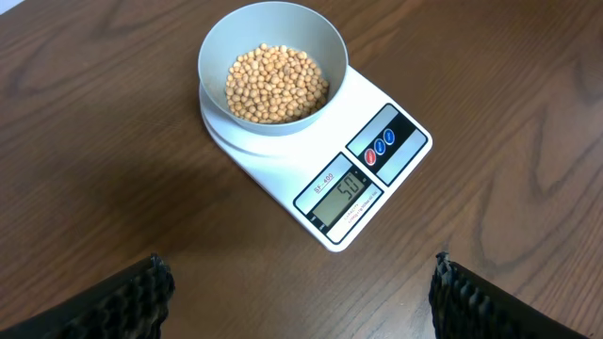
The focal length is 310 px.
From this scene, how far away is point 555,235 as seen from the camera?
290 mm

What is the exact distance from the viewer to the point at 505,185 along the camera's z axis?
30.5 centimetres

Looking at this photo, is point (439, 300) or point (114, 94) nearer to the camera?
point (439, 300)

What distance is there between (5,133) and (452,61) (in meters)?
0.485

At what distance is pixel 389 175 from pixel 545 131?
190mm

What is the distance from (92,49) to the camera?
343mm

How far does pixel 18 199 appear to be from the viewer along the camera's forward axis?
0.287 metres

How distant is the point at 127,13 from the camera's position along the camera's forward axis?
0.360m

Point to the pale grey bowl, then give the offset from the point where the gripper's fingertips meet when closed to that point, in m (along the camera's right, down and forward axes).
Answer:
[273,65], offset (-0.027, -0.130, 0.188)

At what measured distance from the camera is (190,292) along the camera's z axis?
266mm

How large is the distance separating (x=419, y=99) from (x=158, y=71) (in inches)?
11.38

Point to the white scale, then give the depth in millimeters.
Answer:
(324, 165), 284 millimeters

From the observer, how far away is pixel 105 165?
0.300 metres

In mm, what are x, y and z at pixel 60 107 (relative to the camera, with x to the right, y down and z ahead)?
(-256, -65, 319)

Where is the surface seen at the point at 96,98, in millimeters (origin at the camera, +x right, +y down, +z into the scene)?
(-221, -76, 324)

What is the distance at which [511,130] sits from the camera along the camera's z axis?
32.5cm

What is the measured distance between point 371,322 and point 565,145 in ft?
0.907

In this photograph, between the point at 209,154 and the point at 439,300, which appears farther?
the point at 209,154
